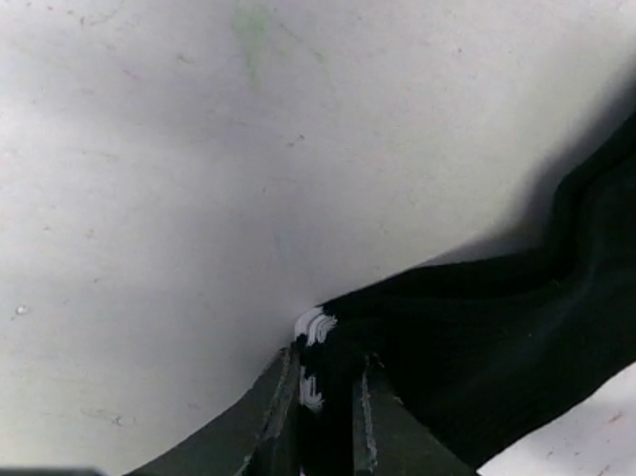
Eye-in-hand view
Q: How much farther from the camera is the point at column 114, row 422 than the point at column 247, row 30?
A: 0.9 inches.
Q: So how far away from us is the point at column 463, row 343 in this picture?
A: 6.1 inches.
Q: The point at column 511, row 318 and the point at column 86, row 239: which one is nearer to the camera?
A: The point at column 86, row 239.
Q: distance camera the point at column 305, row 402
A: 5.6 inches.
